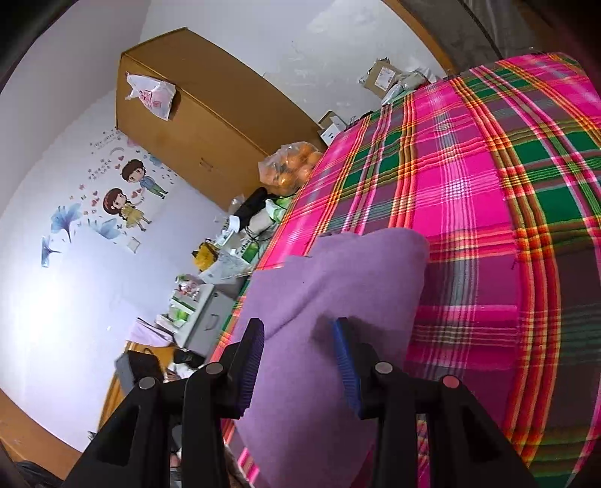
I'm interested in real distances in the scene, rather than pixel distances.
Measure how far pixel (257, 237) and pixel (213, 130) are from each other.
About 0.74m.
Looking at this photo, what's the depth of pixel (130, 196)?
Roughly 1.41m from the viewpoint.
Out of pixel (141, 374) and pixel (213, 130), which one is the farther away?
Farther: pixel (213, 130)
